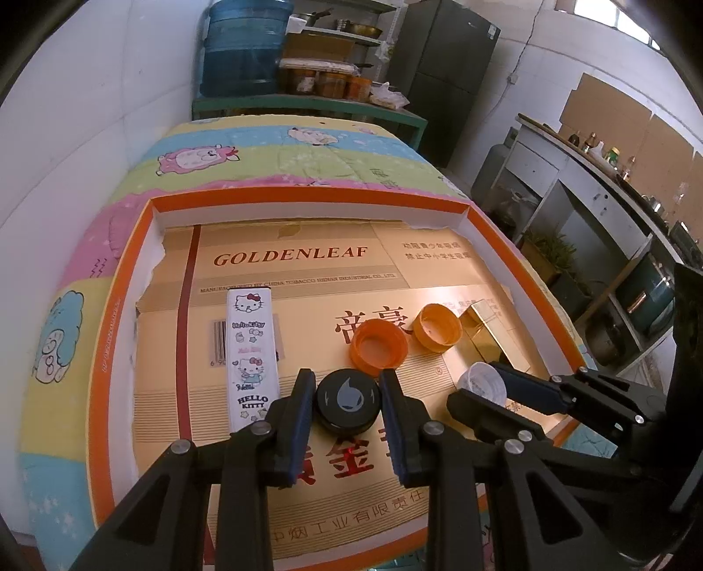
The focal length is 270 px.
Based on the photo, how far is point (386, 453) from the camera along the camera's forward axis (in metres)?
0.116

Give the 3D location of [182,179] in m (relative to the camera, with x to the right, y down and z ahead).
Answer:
(-0.185, -0.142, 0.234)

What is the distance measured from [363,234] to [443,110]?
2.045 m

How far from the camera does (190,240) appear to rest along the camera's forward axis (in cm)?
17.4

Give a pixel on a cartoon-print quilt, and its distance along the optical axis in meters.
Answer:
(273, 158), 0.297 meters

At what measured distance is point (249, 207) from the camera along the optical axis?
0.623 feet

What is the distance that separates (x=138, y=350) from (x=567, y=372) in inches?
11.68

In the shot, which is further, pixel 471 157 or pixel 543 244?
pixel 471 157

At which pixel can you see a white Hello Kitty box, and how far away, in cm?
[254,356], 11.9 cm

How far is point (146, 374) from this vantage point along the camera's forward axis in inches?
4.27

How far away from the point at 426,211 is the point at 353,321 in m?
0.151

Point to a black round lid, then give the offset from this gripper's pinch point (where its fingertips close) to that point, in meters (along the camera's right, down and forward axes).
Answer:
(348, 402), offset (0.000, 0.006, -0.021)

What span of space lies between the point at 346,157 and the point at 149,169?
0.277 m

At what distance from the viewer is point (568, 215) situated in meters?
1.039

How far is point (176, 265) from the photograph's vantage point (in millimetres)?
158

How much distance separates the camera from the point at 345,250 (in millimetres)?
201

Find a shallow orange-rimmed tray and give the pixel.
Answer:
(106, 334)

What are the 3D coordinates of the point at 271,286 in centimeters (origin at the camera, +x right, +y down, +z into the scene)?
(-4.8, -1.3, 16.4)

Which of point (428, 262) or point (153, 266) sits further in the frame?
point (428, 262)

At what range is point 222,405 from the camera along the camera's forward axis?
11.2cm

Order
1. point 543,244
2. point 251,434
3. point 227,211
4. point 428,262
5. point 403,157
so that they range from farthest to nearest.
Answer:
1. point 543,244
2. point 403,157
3. point 428,262
4. point 227,211
5. point 251,434
